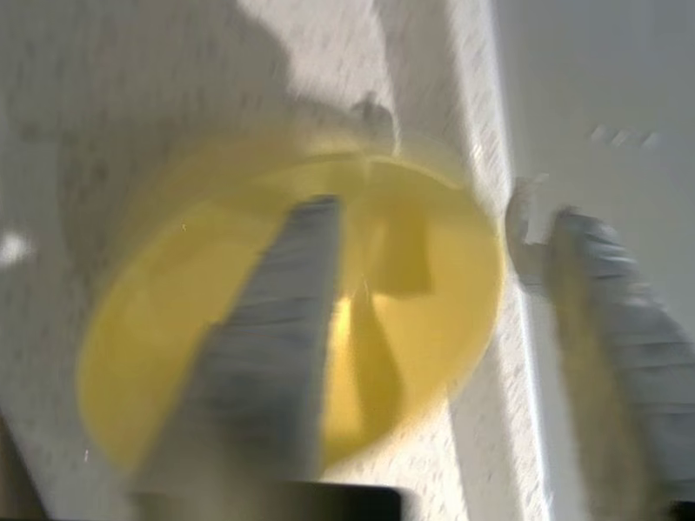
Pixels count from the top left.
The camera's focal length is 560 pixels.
Input: Distance of point [173, 29] from the lens, in cm?
Output: 18.1 cm
Input: distance camera point [90, 133]
I need it in cm.
Output: 17.8 cm
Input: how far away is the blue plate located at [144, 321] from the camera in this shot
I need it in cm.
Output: Blue plate not found
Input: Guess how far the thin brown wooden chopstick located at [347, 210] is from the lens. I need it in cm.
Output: Not in this picture
Input: At which pixel can you see the off-white speckled counter, and how far away, in cm?
Output: [119, 80], 17.8 cm
